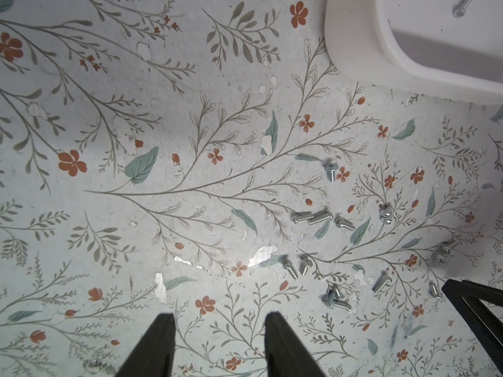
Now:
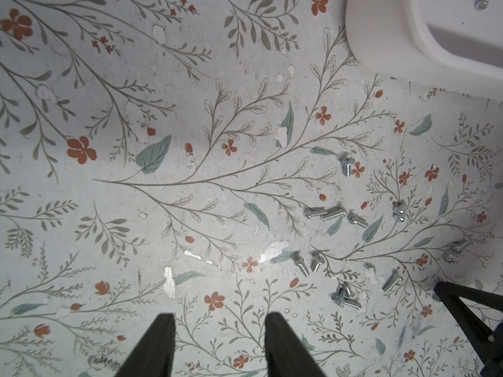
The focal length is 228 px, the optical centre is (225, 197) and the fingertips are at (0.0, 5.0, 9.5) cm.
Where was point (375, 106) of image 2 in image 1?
[357, 112]
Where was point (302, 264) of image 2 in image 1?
[291, 268]
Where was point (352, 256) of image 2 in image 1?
[340, 258]
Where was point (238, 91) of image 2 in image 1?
[222, 102]
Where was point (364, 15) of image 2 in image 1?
[340, 29]
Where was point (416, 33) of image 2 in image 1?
[386, 48]
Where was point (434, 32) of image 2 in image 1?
[408, 43]
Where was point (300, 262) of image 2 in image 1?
[289, 265]
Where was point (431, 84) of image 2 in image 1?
[411, 91]
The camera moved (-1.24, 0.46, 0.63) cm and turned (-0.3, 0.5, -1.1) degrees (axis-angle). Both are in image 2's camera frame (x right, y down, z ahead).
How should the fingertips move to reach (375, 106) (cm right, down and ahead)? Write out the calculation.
In image 1: (357, 112)
Lens distortion: small
Corrected for the turn = (357, 112) rotated by (0.3, -0.5, 1.1) degrees = (356, 114)
Shift in x = 356 - 375 = -19 px
Pixels from centre = 356 - 225 = 131 px
Depth = (focal length * move right - pixels from centre * move ahead) / shift = (228 * (-1.24) - 131 * 0.63) / (-19) = (-282.72 - 82.53) / (-19) = -365.25 / (-19) = 19.2 cm
Right of the camera ≈ 12.7 cm
Down from the camera ≈ -7.2 cm
From the fingertips = (right, down, depth) - fingertips = (12.7, -7.2, 19.2) - (0.0, 5.0, 9.5) = (12.7, -12.2, 9.7) cm
If I closed now, would that point be between the fingertips? no
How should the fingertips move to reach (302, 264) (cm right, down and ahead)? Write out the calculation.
In image 1: (291, 268)
Lens distortion: small
Corrected for the turn = (291, 268) rotated by (0.3, -0.5, 1.1) degrees = (287, 268)
Shift in x = 287 - 302 = -15 px
Pixels from centre = 287 - 225 = 62 px
Depth = (focal length * move right - pixels from centre * move ahead) / shift = (228 * (-1.24) - 62 * 0.63) / (-15) = (-282.72 - 39.06) / (-15) = -321.78 / (-15) = 21.5 cm
Right of the camera ≈ 7.4 cm
Down from the camera ≈ 6.0 cm
From the fingertips = (right, down, depth) - fingertips = (7.4, 6.0, 21.5) - (0.0, 5.0, 9.5) = (7.4, 1.0, 12.0) cm
If I closed now, would that point be between the fingertips? no
